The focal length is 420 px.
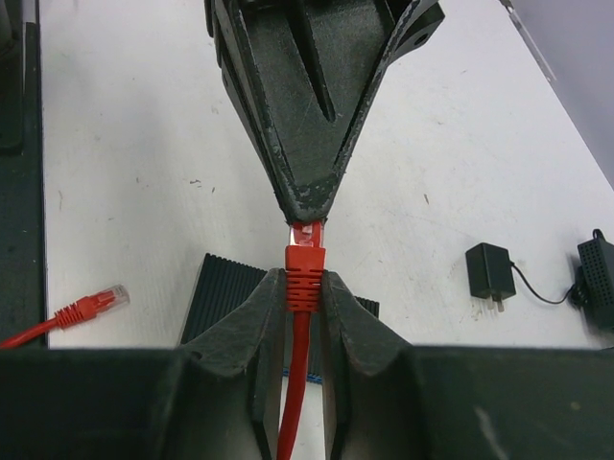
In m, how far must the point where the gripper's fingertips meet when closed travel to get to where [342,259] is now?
0.219

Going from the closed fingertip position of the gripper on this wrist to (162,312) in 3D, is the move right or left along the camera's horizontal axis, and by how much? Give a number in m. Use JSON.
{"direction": "left", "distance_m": 0.099}

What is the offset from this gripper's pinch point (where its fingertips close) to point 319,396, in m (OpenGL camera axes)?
(0.011, -0.104, -0.155)

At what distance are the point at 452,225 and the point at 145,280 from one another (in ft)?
0.998

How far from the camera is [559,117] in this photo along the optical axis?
63.0cm

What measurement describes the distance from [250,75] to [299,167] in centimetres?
3.2

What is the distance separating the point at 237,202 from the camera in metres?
0.352

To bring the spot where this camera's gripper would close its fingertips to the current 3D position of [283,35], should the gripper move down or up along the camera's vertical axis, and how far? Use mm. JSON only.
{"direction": "up", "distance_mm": 83}

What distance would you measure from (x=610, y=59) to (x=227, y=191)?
2.086ft

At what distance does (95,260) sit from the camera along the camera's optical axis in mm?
289

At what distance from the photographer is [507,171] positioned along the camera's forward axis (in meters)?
0.516

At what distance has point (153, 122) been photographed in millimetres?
357

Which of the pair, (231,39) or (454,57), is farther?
(454,57)

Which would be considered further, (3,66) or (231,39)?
(3,66)

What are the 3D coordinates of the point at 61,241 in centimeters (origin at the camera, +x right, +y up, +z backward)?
(-16.9, -0.8, -28.6)

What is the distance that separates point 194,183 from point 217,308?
118 millimetres

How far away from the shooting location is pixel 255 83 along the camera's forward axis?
0.430 ft

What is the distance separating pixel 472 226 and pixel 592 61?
1.411 ft

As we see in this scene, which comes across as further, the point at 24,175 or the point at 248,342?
the point at 24,175

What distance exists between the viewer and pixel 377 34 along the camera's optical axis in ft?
0.480

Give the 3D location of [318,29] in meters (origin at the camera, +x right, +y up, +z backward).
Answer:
(0.004, 0.069, -0.141)

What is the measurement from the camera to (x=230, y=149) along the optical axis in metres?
0.375

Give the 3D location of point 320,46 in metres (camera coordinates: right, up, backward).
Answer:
(0.005, 0.062, -0.141)

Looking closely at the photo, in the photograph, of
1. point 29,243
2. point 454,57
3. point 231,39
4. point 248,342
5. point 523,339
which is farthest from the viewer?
point 454,57

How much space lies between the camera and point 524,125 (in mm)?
582

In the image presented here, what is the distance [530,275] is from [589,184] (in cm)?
23.2

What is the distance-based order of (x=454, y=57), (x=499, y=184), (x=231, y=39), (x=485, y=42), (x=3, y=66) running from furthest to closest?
(x=485, y=42)
(x=454, y=57)
(x=499, y=184)
(x=3, y=66)
(x=231, y=39)
